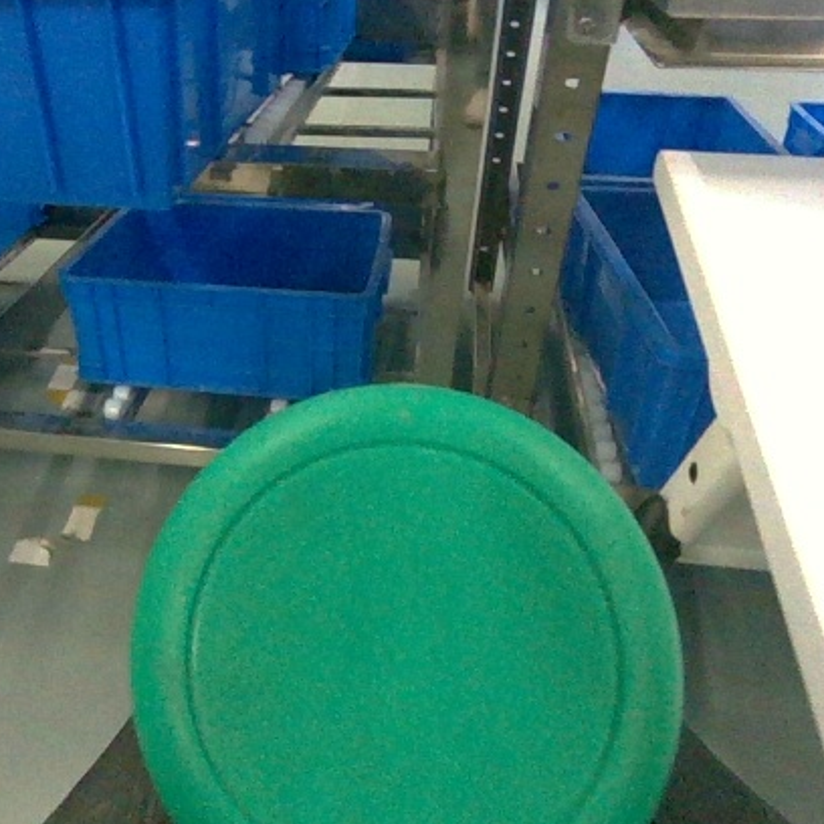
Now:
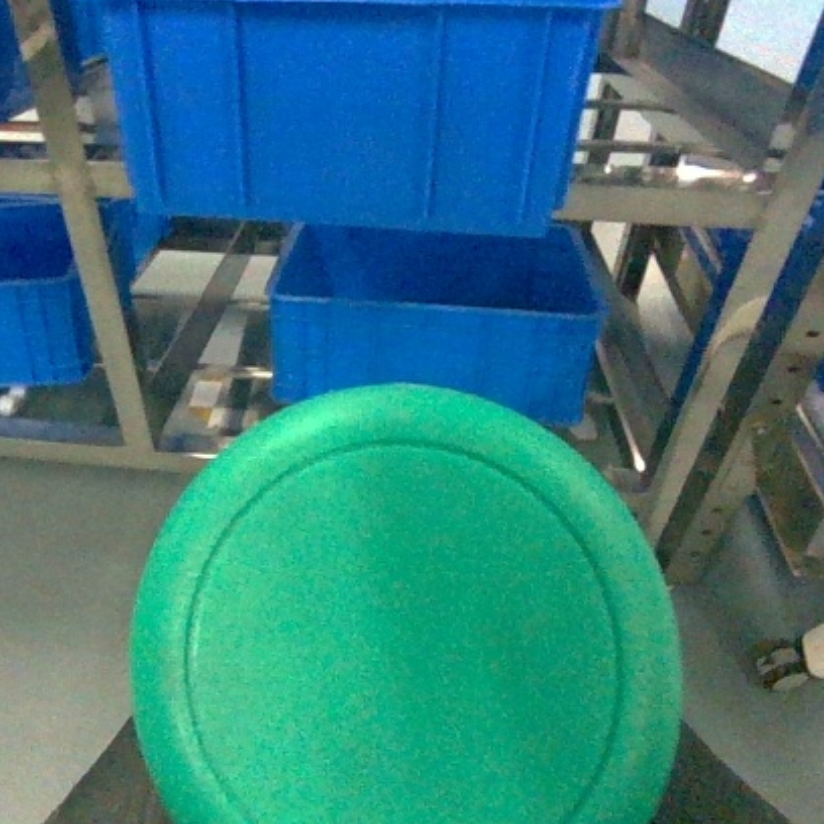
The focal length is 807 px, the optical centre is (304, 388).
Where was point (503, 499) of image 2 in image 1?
moved
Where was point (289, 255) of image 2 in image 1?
[99, 240]
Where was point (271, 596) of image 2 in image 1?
moved
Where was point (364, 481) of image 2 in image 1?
moved
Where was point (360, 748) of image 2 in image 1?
moved
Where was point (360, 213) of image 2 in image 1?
[4, 188]
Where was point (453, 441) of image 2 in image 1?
moved
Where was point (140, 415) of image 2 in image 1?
out of view
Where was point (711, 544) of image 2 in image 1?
hidden
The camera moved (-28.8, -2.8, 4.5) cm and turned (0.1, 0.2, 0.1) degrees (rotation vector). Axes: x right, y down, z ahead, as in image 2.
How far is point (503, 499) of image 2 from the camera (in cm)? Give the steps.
Same point in image 1: it moved, so can't triangulate
Depth ≈ 6.7 cm
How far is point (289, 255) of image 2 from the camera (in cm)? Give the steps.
Same point in image 1: (99, 240)
Lens distortion: small
With the camera's turn undone = (99, 240) rotated by (-0.1, -0.2, -0.1) degrees = (96, 242)
Shift in x = 96 − 289 = -193 px
Pixels from centre = 96 − 304 = -208 px
Depth = (focal length × move right − pixels from centre × move ahead) ÷ shift = (807 × (-28.8) − (-208) × 4.5) ÷ (-193) = (-23241.6 − (-936)) ÷ (-193) = -22305.6 ÷ (-193) = 115.6 cm
